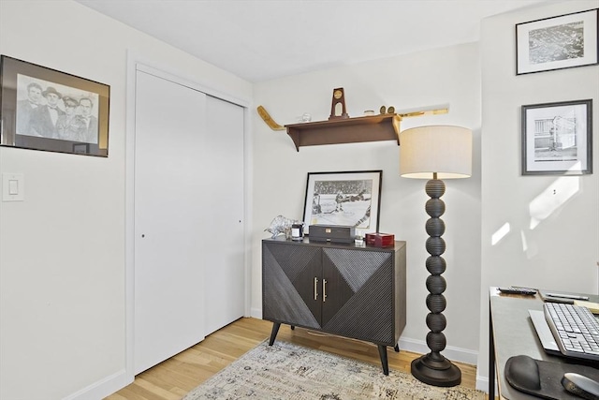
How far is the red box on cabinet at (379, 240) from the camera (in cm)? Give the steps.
Endpoints: (364, 239), (394, 241)
True span ~ 21.6 cm
Apparent span = sqrt((394 - 364)**2 + (241 - 239)**2) = 30 px
Focal length ~ 340 px
Depth = focal length * true span / apparent span = 340 * 21.6 / 30 = 244.8 cm
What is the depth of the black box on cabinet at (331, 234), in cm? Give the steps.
Endpoints: (308, 232), (355, 235)
True span ~ 36.2 cm
Apparent span = sqrt((355 - 308)**2 + (235 - 232)**2) = 47 px
Depth = focal length * true span / apparent span = 340 * 36.2 / 47 = 261.9 cm
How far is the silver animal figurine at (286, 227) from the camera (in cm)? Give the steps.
Endpoints: (264, 230), (303, 231)
True span ~ 33.9 cm
Apparent span = sqrt((303 - 264)**2 + (231 - 230)**2) = 39 px
Depth = focal length * true span / apparent span = 340 * 33.9 / 39 = 295.5 cm
